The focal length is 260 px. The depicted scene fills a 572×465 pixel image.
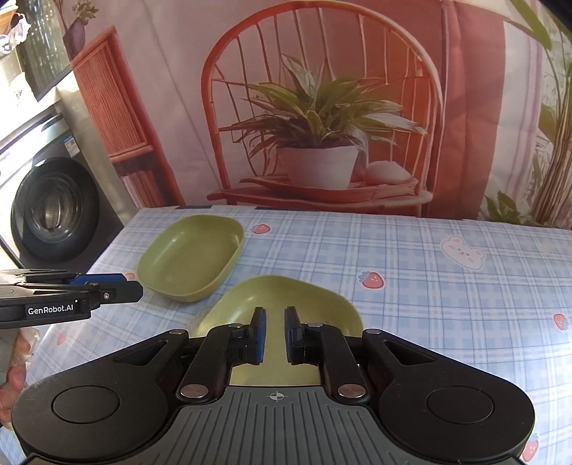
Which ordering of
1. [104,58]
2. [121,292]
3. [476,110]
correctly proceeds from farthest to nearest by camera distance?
[104,58] > [476,110] > [121,292]

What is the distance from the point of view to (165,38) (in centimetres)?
33.6

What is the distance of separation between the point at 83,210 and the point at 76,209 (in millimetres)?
55

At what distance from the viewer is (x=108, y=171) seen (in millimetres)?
1166

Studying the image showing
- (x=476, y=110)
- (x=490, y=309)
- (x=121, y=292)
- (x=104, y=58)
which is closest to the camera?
(x=121, y=292)

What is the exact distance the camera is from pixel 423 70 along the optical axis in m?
0.289

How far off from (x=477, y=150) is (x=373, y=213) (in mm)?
249

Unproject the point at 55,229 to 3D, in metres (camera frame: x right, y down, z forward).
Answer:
(-1.103, -0.103, 1.021)

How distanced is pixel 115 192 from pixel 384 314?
1.455 meters

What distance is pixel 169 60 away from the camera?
37.0 centimetres

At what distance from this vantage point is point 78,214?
1.088m

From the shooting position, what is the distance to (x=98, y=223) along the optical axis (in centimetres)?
120.0

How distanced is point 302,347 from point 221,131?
0.467 metres

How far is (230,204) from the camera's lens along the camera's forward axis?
603 mm

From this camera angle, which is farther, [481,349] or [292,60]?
[292,60]

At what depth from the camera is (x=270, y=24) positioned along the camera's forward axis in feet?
0.980

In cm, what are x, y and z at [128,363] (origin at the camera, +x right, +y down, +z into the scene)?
(-4.4, 3.4, 6.7)

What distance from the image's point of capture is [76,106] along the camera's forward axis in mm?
889

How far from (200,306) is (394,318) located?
231 millimetres

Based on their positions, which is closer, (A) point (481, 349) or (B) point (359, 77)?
(A) point (481, 349)

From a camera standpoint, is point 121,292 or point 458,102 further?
point 458,102

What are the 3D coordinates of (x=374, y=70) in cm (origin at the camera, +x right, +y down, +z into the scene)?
(15.2, -27.0, 31.6)

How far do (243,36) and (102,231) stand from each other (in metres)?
1.287
